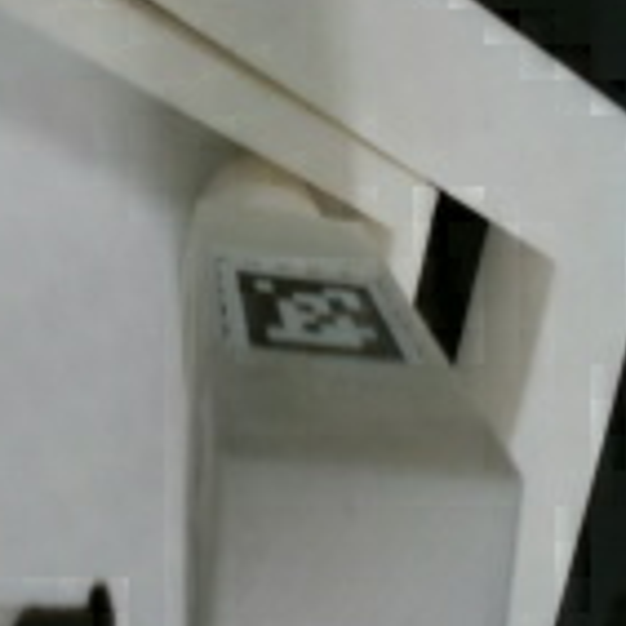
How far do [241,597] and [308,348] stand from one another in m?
0.024

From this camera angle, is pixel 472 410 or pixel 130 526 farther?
pixel 130 526

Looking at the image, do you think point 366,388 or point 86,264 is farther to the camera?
point 86,264

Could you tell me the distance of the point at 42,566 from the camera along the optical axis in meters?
0.156

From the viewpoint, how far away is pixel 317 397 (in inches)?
3.06

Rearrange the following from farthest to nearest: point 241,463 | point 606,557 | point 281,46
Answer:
point 606,557 > point 281,46 > point 241,463

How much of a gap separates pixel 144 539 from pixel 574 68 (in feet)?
0.382

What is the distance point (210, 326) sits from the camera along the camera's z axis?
0.088 metres

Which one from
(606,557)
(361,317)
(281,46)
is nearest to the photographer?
(361,317)

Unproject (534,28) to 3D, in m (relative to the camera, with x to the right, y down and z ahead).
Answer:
(0.051, -0.037, 0.160)

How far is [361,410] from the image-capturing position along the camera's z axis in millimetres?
77

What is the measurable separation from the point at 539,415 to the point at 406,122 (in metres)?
0.046

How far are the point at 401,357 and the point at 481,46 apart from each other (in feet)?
0.174

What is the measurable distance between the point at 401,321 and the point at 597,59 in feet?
0.299

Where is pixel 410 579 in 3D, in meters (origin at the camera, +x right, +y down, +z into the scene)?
(0.010, 0.015, 0.071)

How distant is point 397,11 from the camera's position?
124 millimetres

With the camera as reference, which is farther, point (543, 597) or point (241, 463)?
point (543, 597)

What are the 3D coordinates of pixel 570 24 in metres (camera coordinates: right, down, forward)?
(0.059, -0.038, 0.162)

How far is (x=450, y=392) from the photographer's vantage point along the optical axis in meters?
0.084

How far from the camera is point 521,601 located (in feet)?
0.493

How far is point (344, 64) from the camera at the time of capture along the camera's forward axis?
12.4 centimetres

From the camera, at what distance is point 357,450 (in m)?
0.070
